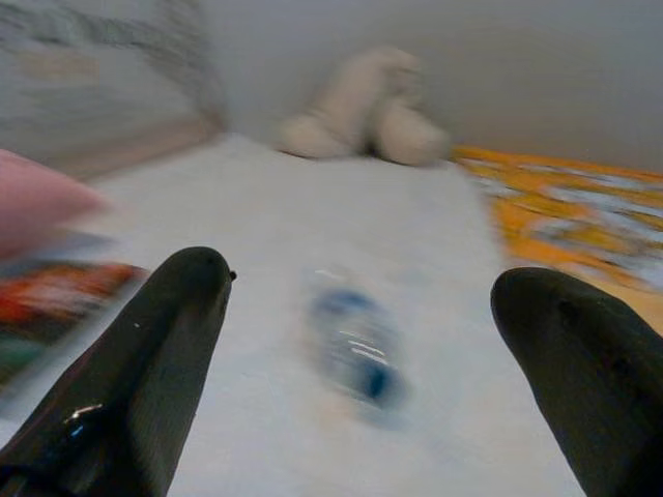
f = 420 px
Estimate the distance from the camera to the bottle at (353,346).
about 0.350 m
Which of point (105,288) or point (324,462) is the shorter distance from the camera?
point (324,462)
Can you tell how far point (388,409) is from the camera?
about 0.328 m
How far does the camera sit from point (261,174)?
about 0.947 m
